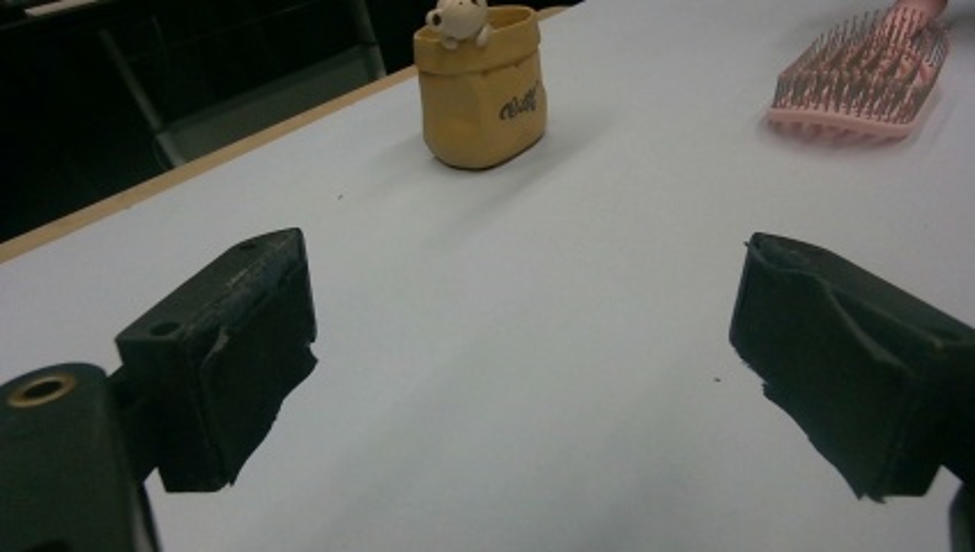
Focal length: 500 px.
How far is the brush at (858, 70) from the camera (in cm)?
30.2
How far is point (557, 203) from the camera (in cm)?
27.4
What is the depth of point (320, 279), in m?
0.256
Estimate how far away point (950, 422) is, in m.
0.061
